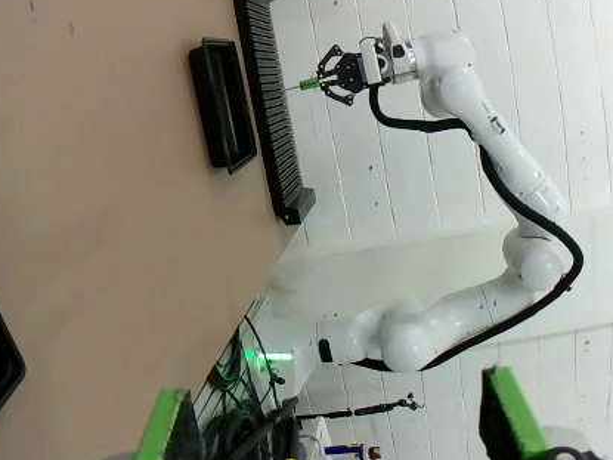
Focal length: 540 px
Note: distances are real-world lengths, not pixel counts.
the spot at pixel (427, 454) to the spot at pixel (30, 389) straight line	99 inches
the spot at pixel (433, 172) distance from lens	82 inches
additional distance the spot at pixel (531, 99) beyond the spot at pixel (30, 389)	61 inches
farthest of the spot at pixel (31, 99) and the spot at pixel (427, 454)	The spot at pixel (427, 454)
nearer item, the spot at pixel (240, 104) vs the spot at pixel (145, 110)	The spot at pixel (145, 110)
